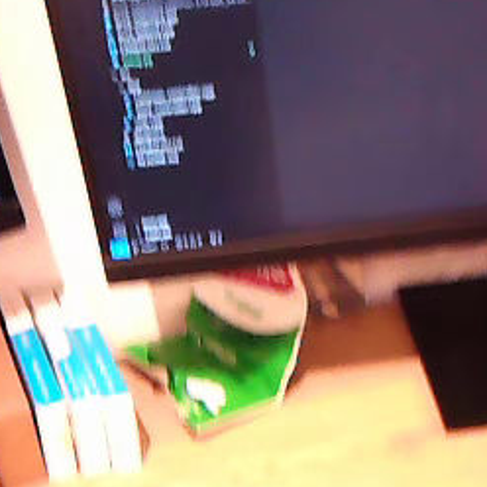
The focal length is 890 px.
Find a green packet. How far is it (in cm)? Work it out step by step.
Location: (226, 368)
Edges: (175, 399), (303, 285)
Span in the image = √((303 - 175)² + (399 - 285)²) = 171 px
Actual span ≈ 10.9 cm
Depth = focal length × actual span / span in the image = 890 × 10.9 / 171 = 56.7 cm
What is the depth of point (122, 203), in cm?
47.3
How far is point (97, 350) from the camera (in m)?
0.492
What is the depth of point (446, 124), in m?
0.473
